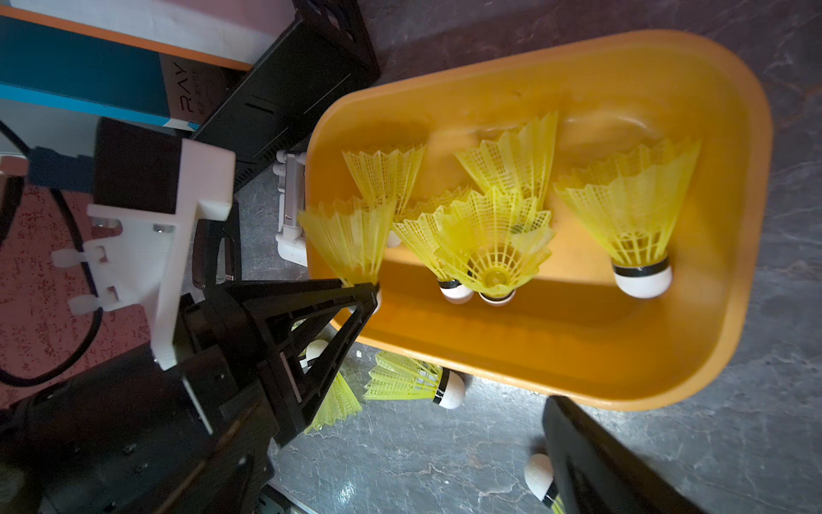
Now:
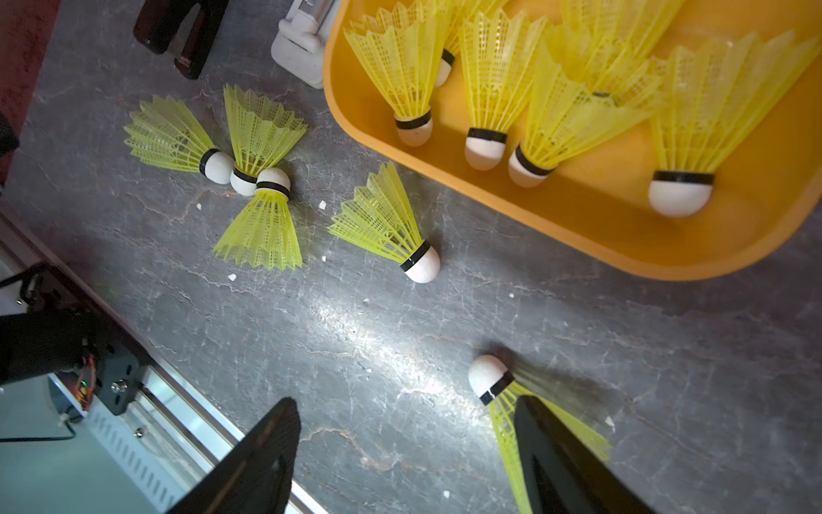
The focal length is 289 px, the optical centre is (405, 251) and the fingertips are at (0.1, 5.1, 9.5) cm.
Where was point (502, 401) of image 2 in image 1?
[559, 504]
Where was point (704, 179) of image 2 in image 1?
[657, 268]
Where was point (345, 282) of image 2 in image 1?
[399, 412]
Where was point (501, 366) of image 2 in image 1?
[549, 468]
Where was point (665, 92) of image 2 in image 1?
[578, 213]
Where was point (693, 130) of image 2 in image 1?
[619, 239]
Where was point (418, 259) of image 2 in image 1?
[443, 391]
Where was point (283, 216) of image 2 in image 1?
[335, 381]
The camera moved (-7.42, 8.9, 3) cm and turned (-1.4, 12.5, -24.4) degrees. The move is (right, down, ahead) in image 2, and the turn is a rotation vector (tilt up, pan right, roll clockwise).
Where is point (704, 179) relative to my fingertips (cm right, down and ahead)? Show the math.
In image 1: (657, 268)
Lens distortion: small
Without the rotation = (657, 268) rotated by (1.4, -12.5, 24.4) degrees = (540, 335)
Disparity in x = 540 - 704 = -164 px
Pixels from centre = 540 - 405 = 135 px
Depth = (focal length * move right - pixels from centre * move ahead) / disparity = (289 * (-7.42) - 135 * 3) / (-164) = (-2144.38 - 405) / (-164) = -2549.38 / (-164) = 15.5 cm
Right of the camera ≈ 16.1 cm
Down from the camera ≈ -3.6 cm
Offset = (right, down, depth) - fingertips = (16.1, -3.6, 15.5) - (0.1, 5.1, 9.5) = (16.0, -8.7, 6.0) cm
Between the fingers? no
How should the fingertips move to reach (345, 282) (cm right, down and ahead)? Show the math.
In image 1: (399, 412)
Lens distortion: small, but non-square pixels can throw off triangulation
Estimated depth ≈ 24.6 cm
Right of the camera ≈ -5.1 cm
Down from the camera ≈ 2.4 cm
Offset = (right, down, depth) - fingertips = (-5.1, 2.4, 24.6) - (0.1, 5.1, 9.5) = (-5.2, -2.7, 15.1) cm
Between the fingers? no
